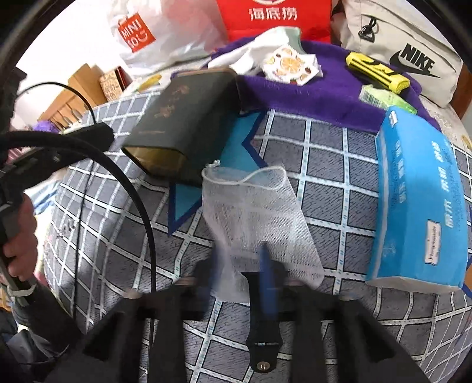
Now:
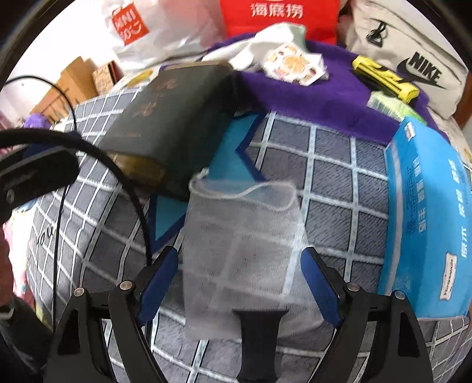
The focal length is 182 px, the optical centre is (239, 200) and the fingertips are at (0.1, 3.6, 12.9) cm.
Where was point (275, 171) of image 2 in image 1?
[276, 158]
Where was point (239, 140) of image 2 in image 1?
[245, 134]
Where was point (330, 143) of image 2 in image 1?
[323, 134]
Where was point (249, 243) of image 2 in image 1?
[254, 218]
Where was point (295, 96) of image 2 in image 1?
[292, 95]
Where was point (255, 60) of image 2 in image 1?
[255, 64]
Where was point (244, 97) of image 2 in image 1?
[247, 98]
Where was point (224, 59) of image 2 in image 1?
[228, 64]
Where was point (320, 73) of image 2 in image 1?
[315, 72]
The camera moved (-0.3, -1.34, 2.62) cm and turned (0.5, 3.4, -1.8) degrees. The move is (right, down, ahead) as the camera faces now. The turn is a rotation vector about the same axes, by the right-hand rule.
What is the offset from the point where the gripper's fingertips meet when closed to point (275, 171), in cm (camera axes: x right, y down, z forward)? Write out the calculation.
In image 1: (276, 158)
Lens distortion: small
With the camera's turn undone = (276, 158) rotated by (-0.5, -3.4, 1.8) degrees = (266, 161)
Shift in y = 161 − 171 = -10 px
Pixels from centre = 161 − 200 = -39 px
Depth = (focal length × move down − pixels from centre × move ahead) / shift = (182 × (-1.34) − (-39) × 2.62) / (-10) = (-243.88 − (-102.18)) / (-10) = -141.7 / (-10) = 14.2 cm
Right of the camera = (x − centre x) × depth / focal length = (275 − 239) × 14.2 / 182 = 2.8 cm
Down from the camera = (y − centre y) × depth / focal length = (171 − 200) × 14.2 / 182 = -2.3 cm
From the fingertips = (right, down, depth) − fingertips = (2.8, -2.3, 14.2) − (0.1, 3.6, 12.9) = (2.7, -5.9, 1.3) cm
Is that point where the fingertips would close? no
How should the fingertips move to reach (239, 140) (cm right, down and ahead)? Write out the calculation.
In image 1: (245, 134)
Lens distortion: small
With the camera's turn undone = (245, 134) rotated by (-0.5, -3.4, 1.8) degrees = (236, 136)
Shift in y = 136 − 140 = -4 px, too small to triangulate
Estimated depth ≈ 16.0 cm
Right of the camera ≈ 0.0 cm
Down from the camera ≈ -5.5 cm
From the fingertips = (right, down, depth) − fingertips = (0.0, -5.5, 16.0) − (0.1, 3.6, 12.9) = (-0.1, -9.1, 3.1) cm
Is that point where the fingertips would close? no
